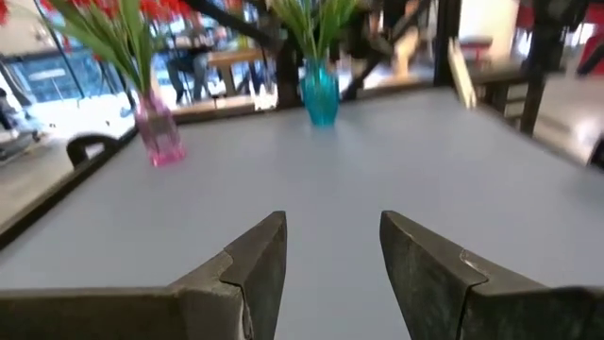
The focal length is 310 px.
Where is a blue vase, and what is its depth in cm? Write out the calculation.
Location: (319, 81)
Opposite edges: (319, 61), (319, 126)
Span in the image = 126 - 61 = 65 px
Physical span ≈ 12.0 cm
Distance from the camera = focal length · physical span / span in the image = 310 · 12.0 / 65 = 57.2 cm
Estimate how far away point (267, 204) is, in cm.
39.7
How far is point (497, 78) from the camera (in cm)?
69.4
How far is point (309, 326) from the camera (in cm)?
23.9
